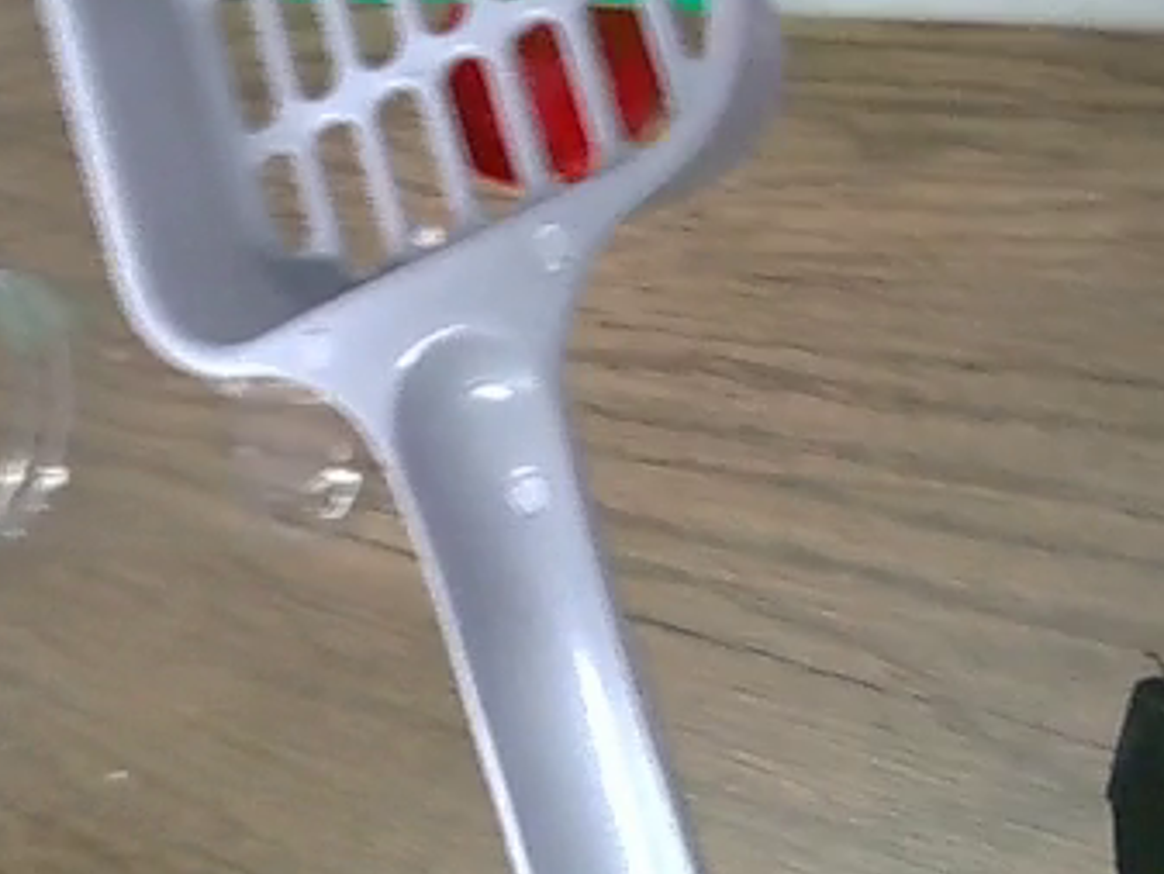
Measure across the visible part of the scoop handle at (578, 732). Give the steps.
Physical size ≈ 1.7 cm
Endpoints: (486, 762), (644, 712)
Apparent size = √((644 − 486)² + (762 − 712)²) = 166 px
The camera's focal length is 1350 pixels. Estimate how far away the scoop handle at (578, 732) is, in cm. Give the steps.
Depth = focal length × physical size / apparent size = 1350 × 1.7 / 166 = 13.8 cm
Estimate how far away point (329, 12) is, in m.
0.183
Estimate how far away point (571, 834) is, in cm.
13.4
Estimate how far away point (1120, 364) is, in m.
0.264
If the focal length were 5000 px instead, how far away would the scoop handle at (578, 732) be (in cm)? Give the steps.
Depth = focal length × physical size / apparent size = 5000 × 1.7 / 166 = 51.2 cm
